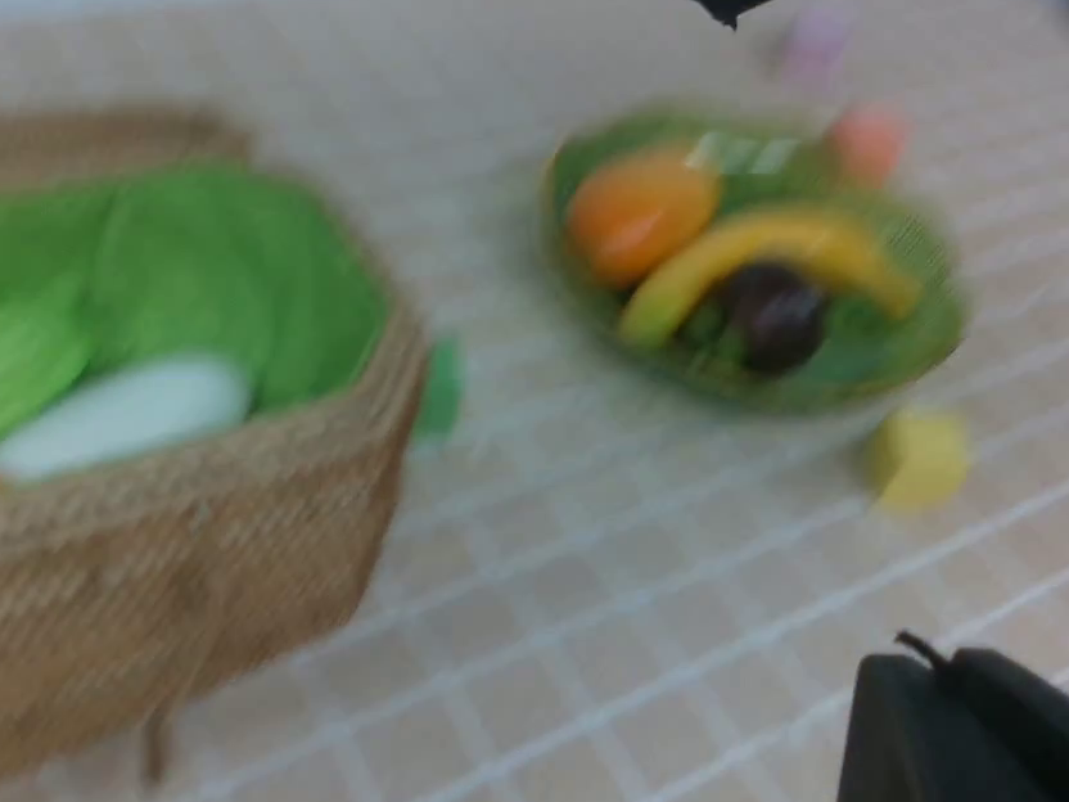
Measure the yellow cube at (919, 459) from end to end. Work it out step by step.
True span ≈ 5.1 cm
Edge pixels: (919, 410), (919, 510)
Span in pixels = 510 - 410 = 100 px
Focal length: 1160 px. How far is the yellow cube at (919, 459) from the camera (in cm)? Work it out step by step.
Depth = focal length * true span / span in pixels = 1160 * 5.1 / 100 = 59.2 cm
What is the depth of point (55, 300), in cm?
46.4
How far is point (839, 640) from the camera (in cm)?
54.4
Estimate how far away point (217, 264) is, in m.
0.471
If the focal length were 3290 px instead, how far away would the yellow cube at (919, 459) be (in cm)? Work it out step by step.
Depth = focal length * true span / span in pixels = 3290 * 5.1 / 100 = 167.8 cm
